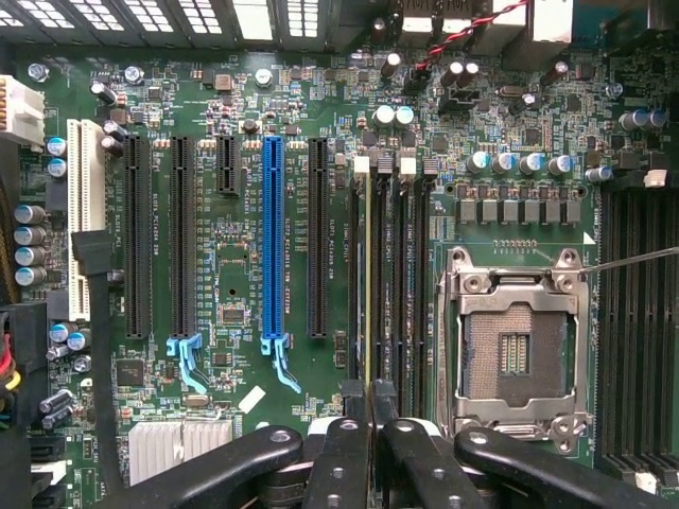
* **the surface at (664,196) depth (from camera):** 20.5 centimetres
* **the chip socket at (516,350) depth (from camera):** 20.3 centimetres
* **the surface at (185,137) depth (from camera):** 18.5 centimetres
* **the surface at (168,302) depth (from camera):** 19.4 centimetres
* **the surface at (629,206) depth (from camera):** 20.5 centimetres
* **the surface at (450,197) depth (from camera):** 20.1 centimetres
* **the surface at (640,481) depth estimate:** 19.4 centimetres
